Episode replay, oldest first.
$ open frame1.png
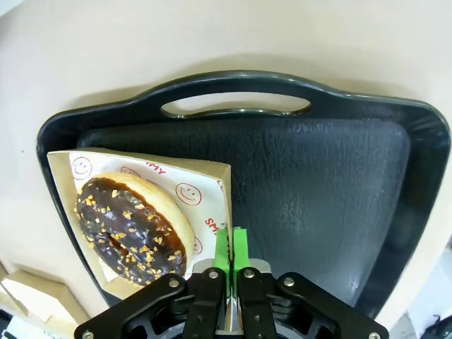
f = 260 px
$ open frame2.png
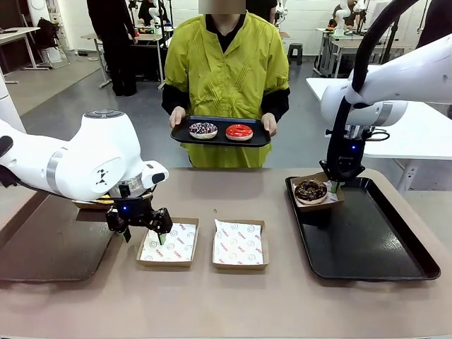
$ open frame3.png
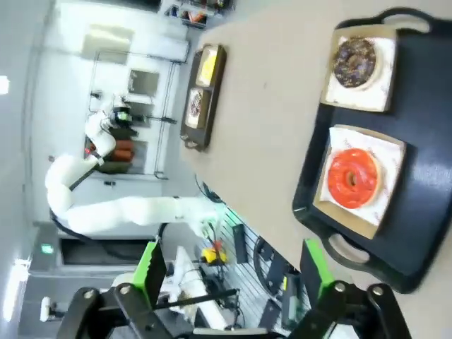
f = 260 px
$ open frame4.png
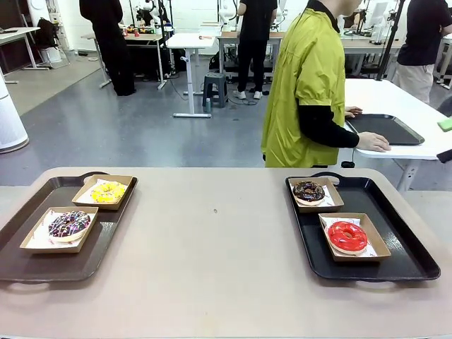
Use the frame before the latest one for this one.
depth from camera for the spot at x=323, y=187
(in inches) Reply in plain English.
Measured from the camera, the spot at x=323, y=187 is 16.3 in away.

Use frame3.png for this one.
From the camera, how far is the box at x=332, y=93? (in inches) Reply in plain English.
Seen from the camera, the box at x=332, y=93 lies at a depth of 15.8 in.

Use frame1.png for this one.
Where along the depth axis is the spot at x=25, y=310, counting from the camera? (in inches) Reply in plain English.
The distance from the camera to the spot at x=25, y=310 is 15.0 in.

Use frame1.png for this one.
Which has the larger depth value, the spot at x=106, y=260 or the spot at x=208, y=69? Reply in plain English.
Of the two, the spot at x=106, y=260 and the spot at x=208, y=69, the farther is the spot at x=106, y=260.

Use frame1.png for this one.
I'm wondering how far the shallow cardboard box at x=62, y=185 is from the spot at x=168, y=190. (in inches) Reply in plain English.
In the real scene, the spot at x=168, y=190 and the shallow cardboard box at x=62, y=185 are separated by 3.4 in, point to point.

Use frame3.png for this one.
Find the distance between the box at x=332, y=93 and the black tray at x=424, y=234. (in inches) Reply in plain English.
The box at x=332, y=93 and the black tray at x=424, y=234 are 10.8 in apart.

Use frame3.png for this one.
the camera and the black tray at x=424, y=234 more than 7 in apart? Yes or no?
Yes

